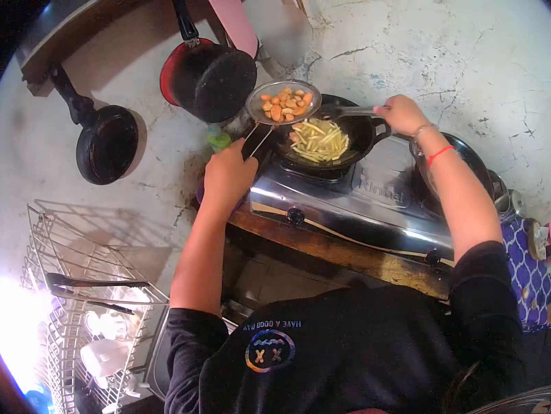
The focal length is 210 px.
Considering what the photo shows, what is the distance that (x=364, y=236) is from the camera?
0.523 m

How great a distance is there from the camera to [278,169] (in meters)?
0.583

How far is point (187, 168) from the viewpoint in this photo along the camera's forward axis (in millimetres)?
644

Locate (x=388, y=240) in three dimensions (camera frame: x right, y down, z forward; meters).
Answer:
(0.302, 0.088, 0.505)

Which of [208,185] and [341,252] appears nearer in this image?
[208,185]

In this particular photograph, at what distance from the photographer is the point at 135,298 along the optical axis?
1.213ft

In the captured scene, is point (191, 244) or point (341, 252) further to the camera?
point (341, 252)

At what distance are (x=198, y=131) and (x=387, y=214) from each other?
61.4cm

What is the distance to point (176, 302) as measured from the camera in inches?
10.82

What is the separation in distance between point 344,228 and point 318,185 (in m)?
0.133

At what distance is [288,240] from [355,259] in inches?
8.07

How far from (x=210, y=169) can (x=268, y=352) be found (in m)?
0.267

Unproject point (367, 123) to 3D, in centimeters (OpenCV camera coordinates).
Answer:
(24.8, -23.4, 51.1)

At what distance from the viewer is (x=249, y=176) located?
0.338 meters

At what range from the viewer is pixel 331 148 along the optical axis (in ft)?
1.793

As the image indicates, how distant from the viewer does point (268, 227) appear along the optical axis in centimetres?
65.5

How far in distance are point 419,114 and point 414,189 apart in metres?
0.288

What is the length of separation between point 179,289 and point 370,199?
19.02 inches

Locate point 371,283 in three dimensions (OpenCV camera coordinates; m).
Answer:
(0.261, 0.210, 0.509)

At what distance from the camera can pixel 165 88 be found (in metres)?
0.402
